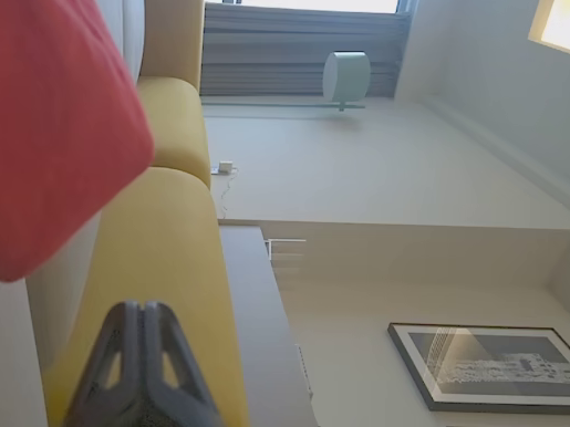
Q1. When you look at this photo, can you tell me which of the two, point (x=472, y=164) or point (x=506, y=259), is positioned farther away from the camera that took it?
A1. Point (x=472, y=164)

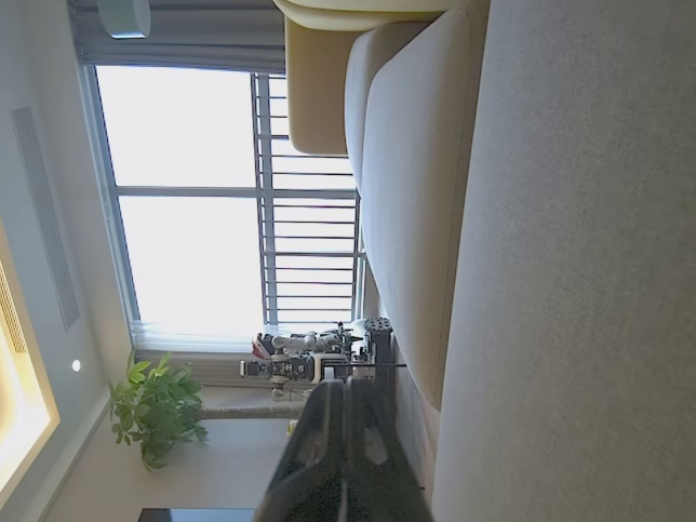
Q2. When you look at this photo, can you tell me which of the two, point (x=291, y=75) or point (x=105, y=469), is positioned farther away from the camera that took it?
A2. Point (x=105, y=469)

